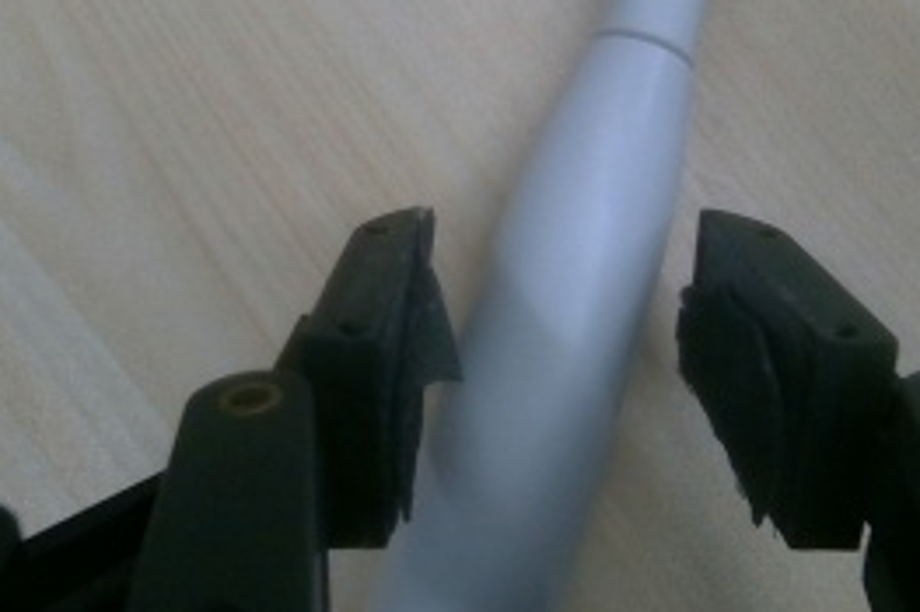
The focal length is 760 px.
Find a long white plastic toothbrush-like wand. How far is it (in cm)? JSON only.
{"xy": [480, 557], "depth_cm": 8.7}
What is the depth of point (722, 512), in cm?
12.1
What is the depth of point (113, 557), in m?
0.06
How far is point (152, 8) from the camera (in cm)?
12.5
